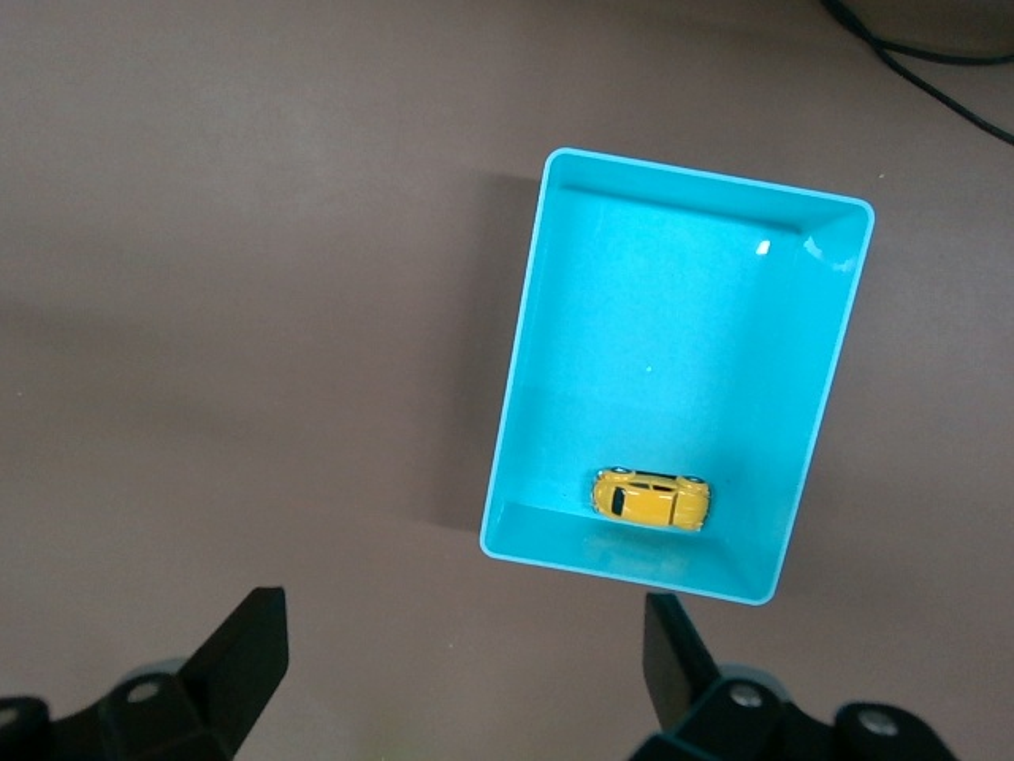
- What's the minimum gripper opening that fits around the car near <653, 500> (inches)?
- Approx. 1.8 in.
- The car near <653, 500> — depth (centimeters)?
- Approx. 54.0 cm.
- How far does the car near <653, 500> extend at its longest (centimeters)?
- Approx. 10.3 cm.
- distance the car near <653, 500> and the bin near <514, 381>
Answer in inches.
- Approx. 7.2 in.
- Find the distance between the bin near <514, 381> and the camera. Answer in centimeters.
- Approx. 45.5 cm.
